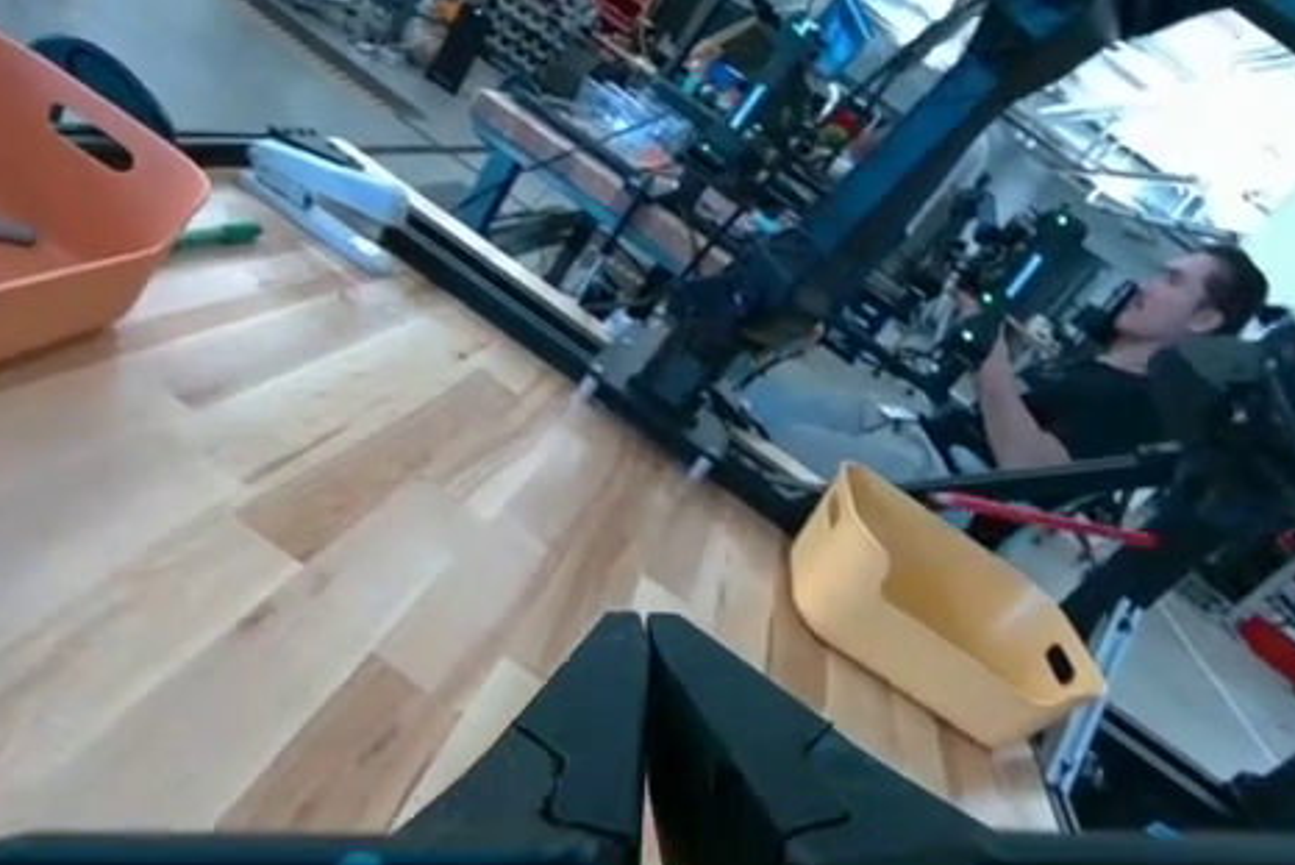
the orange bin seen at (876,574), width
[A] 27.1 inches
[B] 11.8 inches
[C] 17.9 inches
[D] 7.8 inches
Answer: D
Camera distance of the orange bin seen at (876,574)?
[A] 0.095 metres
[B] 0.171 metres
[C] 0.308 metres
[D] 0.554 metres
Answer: D
